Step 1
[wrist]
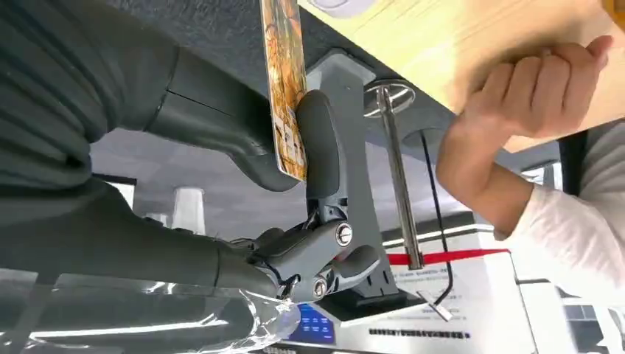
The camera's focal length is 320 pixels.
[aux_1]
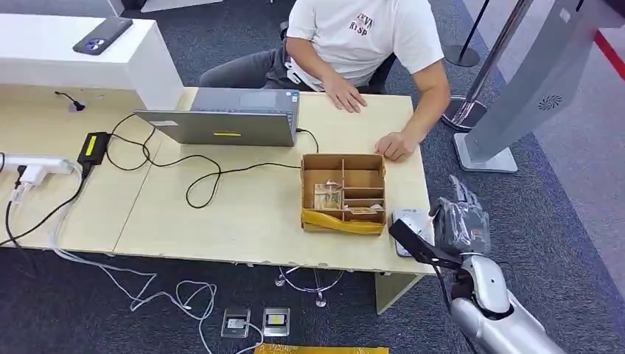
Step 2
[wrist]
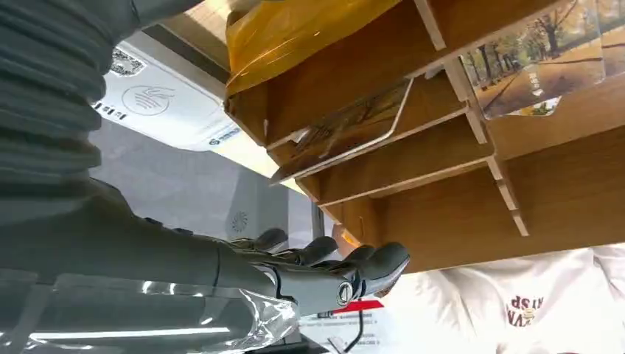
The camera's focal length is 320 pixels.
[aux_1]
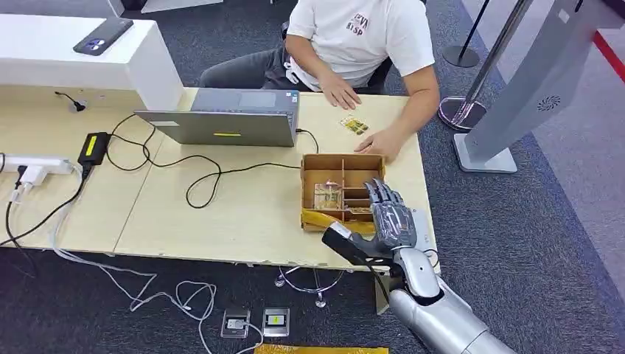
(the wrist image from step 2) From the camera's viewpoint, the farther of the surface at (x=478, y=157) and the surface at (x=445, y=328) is the surface at (x=445, y=328).
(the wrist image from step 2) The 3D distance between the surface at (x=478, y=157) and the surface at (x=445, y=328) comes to 0.60 m.
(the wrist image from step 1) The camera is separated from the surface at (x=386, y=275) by 1.19 m.
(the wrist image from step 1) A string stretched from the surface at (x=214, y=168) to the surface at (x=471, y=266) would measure 4.40 m.
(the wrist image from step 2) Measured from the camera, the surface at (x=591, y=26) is 0.15 m away.
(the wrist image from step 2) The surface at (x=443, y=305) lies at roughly 0.64 m from the camera.
